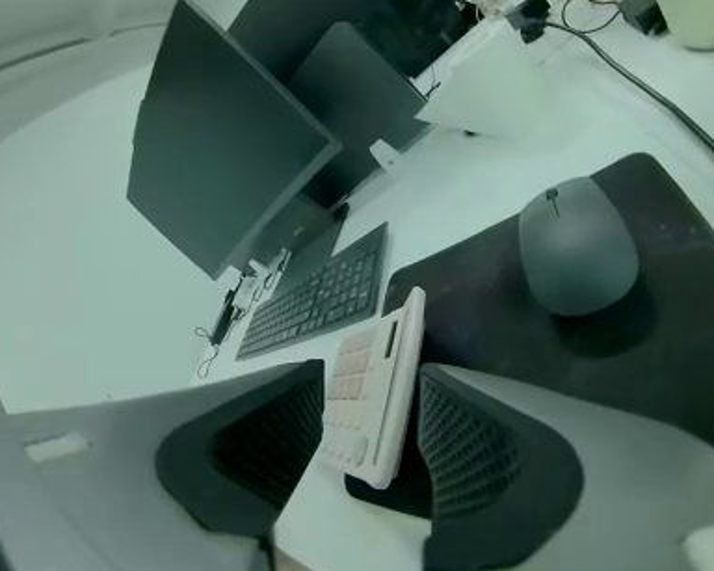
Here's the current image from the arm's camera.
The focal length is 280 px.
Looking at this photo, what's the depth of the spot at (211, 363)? approximately 29.9 in
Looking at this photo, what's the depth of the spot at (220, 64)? approximately 10.8 in
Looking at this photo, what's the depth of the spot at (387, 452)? approximately 5.8 in
